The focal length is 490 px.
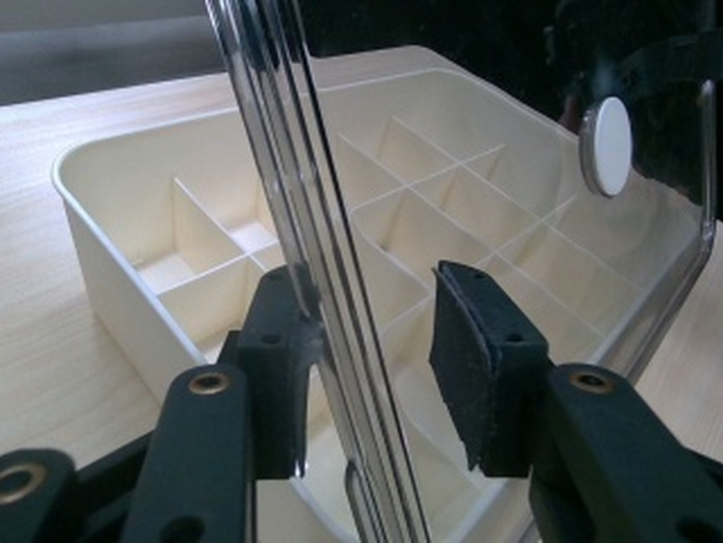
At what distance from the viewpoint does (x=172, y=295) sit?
0.194 metres

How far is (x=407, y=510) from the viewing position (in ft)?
0.322

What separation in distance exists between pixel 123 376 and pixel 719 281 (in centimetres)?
44.6

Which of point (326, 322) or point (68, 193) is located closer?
point (326, 322)

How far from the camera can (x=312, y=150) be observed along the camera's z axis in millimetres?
72

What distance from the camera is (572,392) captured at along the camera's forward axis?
0.216ft

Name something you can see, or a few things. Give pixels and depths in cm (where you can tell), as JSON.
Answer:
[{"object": "cream divided box", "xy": [186, 247], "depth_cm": 25.3}, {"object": "round white button", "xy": [606, 143]}]

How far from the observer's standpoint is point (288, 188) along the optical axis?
0.241ft

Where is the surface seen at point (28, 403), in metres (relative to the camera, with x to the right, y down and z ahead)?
(-0.136, 0.054, 0.190)

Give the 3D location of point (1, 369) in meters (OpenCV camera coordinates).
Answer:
(-0.153, 0.042, 0.196)

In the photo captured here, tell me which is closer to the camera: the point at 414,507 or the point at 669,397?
the point at 414,507

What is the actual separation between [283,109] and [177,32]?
207.1cm

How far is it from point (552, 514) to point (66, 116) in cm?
37.4

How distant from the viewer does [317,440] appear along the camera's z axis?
212 mm

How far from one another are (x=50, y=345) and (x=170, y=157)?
0.335 feet

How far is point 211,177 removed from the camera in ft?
0.839

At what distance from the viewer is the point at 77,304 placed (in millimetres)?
228

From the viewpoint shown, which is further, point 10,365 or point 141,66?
point 141,66
